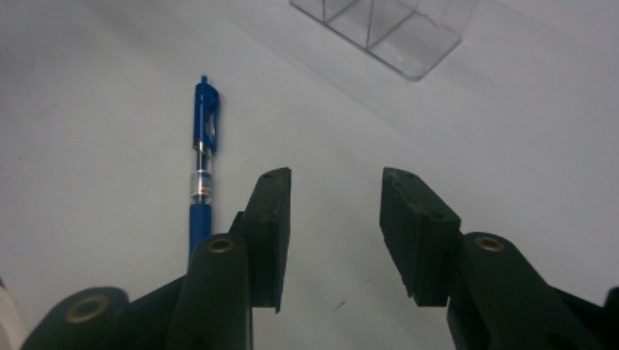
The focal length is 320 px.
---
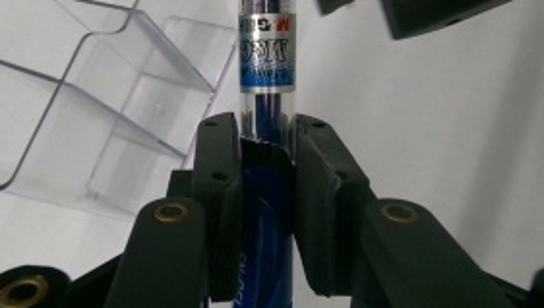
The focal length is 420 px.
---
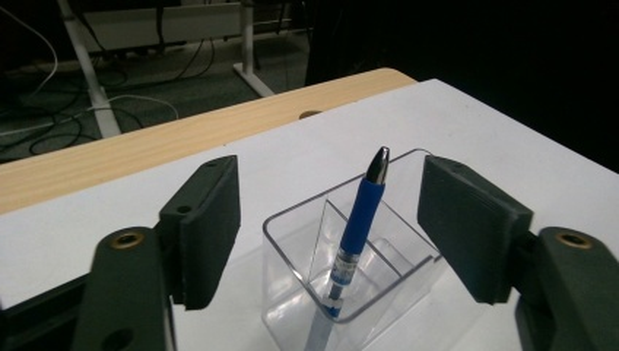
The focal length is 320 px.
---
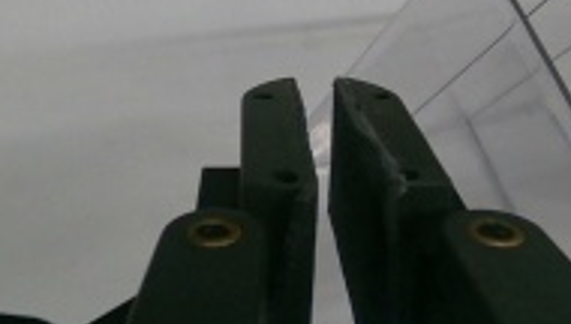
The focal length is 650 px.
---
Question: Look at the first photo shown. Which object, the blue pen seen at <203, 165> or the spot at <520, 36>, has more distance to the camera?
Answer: I'd go with the spot at <520, 36>.

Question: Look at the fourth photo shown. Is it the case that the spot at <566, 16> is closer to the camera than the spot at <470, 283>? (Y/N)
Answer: N

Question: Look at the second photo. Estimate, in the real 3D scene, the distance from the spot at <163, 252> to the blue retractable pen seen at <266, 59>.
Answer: Roughly 4.9 cm.

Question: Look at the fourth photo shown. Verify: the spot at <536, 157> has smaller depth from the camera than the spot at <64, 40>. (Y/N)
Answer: Y

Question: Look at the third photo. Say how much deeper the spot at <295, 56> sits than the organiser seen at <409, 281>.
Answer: Around 187.3 cm, I think.

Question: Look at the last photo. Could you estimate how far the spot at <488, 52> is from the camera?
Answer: 9.6 cm, roughly.

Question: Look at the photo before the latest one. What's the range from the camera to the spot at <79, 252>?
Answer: It's roughly 23.9 cm from the lens.

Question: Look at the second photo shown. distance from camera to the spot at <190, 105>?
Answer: 22.1 cm, roughly.

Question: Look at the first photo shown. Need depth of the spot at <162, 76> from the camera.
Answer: Depth: 22.8 cm.

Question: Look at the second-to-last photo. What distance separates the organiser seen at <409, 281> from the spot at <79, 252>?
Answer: About 24.0 cm, straight-line.

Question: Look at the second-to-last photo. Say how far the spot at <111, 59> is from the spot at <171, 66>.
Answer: Just about 30.6 cm.

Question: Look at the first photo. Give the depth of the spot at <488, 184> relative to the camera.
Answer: Roughly 17.7 cm.

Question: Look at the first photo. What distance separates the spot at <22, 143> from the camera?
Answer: It's roughly 20.9 cm from the lens.

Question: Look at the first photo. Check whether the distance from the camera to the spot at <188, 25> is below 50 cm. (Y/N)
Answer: Y

